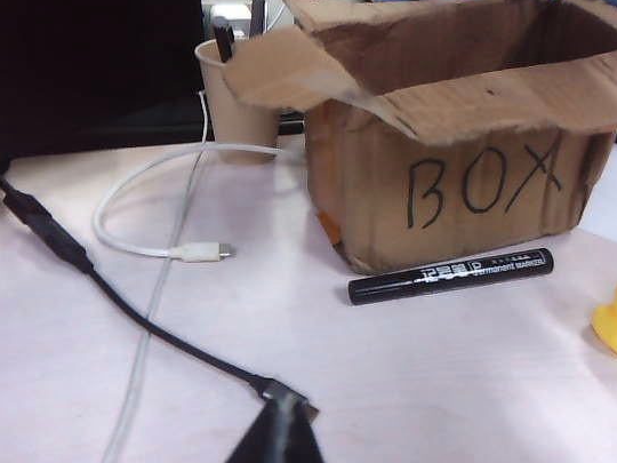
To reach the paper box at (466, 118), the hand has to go right.
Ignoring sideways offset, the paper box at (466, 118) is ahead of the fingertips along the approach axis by 0.165 m.
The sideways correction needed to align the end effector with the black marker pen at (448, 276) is 0.076 m to the right.
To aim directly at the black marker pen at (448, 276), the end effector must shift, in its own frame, down.
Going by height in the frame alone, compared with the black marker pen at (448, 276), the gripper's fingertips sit lower.
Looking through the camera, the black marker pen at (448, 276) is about 0.322 m away.
